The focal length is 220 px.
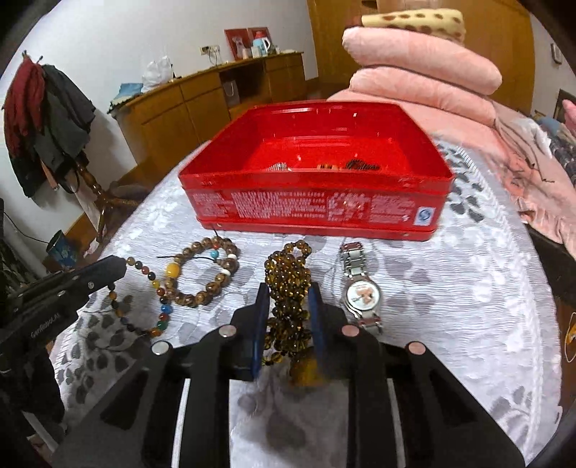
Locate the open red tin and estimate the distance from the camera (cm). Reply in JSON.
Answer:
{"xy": [317, 180], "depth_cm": 15.8}

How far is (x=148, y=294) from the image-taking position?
18.1 cm

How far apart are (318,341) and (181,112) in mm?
1707

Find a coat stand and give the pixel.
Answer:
(47, 122)

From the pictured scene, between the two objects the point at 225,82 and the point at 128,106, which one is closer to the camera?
the point at 128,106

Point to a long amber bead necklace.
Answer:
(288,284)

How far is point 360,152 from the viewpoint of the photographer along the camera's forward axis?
30.2 cm

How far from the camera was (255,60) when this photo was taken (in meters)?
1.56

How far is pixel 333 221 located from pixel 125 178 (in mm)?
1941

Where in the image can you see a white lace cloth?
[450, 306]

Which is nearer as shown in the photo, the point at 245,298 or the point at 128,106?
the point at 245,298

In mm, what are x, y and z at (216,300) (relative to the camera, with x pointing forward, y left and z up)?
(170, 59, -52)

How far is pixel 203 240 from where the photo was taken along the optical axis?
20.7 cm

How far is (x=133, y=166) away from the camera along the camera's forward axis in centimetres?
148.9

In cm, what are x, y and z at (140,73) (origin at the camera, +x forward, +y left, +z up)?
(112.7, 121.7, 133.8)

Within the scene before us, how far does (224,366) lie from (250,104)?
2.10 metres

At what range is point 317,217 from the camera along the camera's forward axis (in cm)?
18.5

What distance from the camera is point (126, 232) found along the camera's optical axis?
0.25 m

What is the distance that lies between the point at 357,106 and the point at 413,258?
255 mm

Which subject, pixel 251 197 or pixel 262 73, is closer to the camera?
pixel 251 197

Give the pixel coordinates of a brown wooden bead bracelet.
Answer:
[205, 272]

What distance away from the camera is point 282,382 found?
12.1cm

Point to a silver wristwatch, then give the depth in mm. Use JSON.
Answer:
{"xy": [360, 295], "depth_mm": 149}
